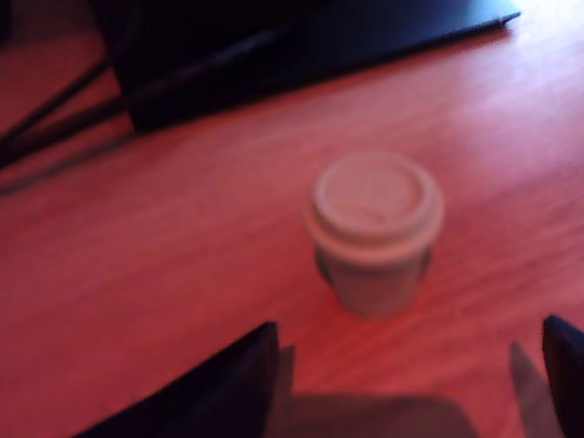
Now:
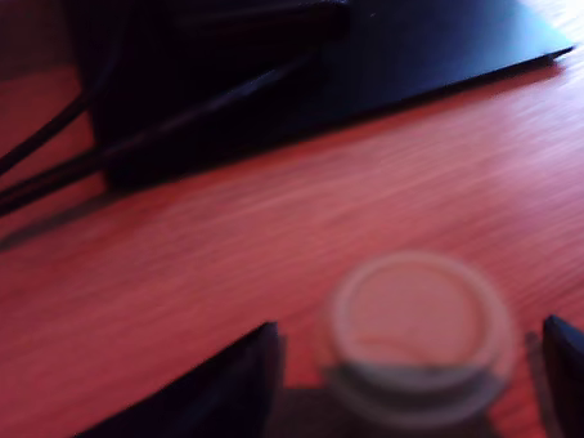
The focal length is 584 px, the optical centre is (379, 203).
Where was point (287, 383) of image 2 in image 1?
moved
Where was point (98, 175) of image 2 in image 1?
[125, 115]
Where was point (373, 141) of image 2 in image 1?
[351, 90]
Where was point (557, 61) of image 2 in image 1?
[506, 24]
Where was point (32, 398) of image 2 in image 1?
[90, 275]
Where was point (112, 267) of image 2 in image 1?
[143, 185]
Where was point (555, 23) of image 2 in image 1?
out of view
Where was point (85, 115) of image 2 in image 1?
[111, 68]
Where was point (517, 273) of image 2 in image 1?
[461, 187]
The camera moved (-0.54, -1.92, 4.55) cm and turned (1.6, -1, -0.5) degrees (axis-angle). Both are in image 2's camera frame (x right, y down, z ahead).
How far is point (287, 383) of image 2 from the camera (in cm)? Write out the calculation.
Match in image 1: it moved, so can't triangulate
Depth ≈ 14.1 cm
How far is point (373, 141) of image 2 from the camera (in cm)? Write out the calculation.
Match in image 1: (351, 90)
Lens distortion: small
Corrected for the turn = (351, 90) rotated by (-1.6, 1, 0.5) degrees = (362, 107)
Disparity in y = 107 - 141 = -34 px
Pixels from centre = 107 - 203 = -96 px
Depth = (focal length × move down - pixels from centre × move ahead) / disparity = (584 × (-1.92) - (-96) × 4.55) / (-34) = (-1121.28 - (-436.8)) / (-34) = -684.48 / (-34) = 20.1 cm
